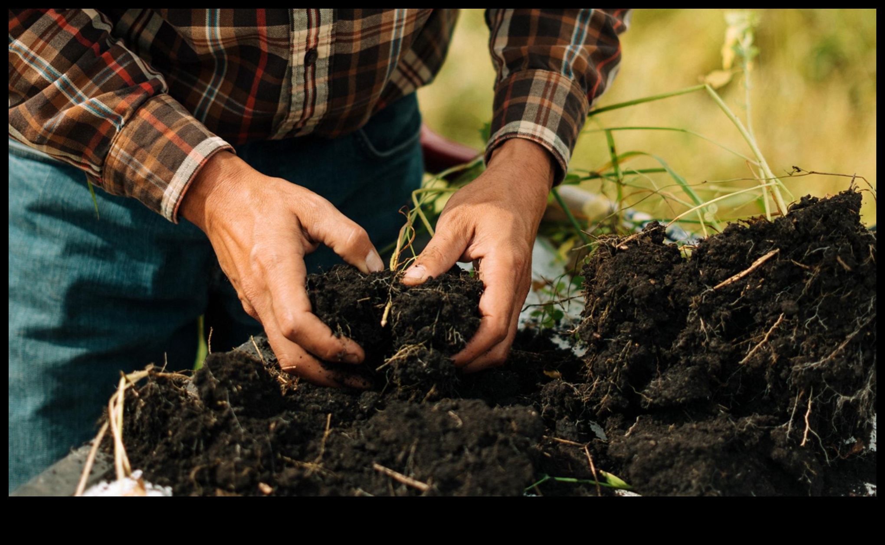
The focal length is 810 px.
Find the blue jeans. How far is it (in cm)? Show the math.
Location: (154, 274)
Opposite edges: (9, 359), (419, 122)
Apparent span = sqrt((419 - 9)**2 + (359 - 122)**2) = 474 px
Actual span ~ 52.9 cm
Distance = focal length * actual span / apparent span = 810 * 52.9 / 474 = 90.4 cm
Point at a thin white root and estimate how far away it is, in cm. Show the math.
Location: (748, 269)
Opposite edges: (713, 288), (780, 249)
Apparent span = sqrt((780 - 713)**2 + (288 - 249)**2) = 78 px
Actual span ~ 5.7 cm
Distance = focal length * actual span / apparent span = 810 * 5.7 / 78 = 59.2 cm
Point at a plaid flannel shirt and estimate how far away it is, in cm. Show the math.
Location: (274, 79)
Opposite edges: (9, 97), (620, 57)
Apparent span = sqrt((620 - 9)**2 + (97 - 57)**2) = 612 px
Actual span ~ 57.6 cm
Distance = focal length * actual span / apparent span = 810 * 57.6 / 612 = 76.2 cm
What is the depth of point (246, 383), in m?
0.59
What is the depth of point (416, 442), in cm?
56.3
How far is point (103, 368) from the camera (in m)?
0.92
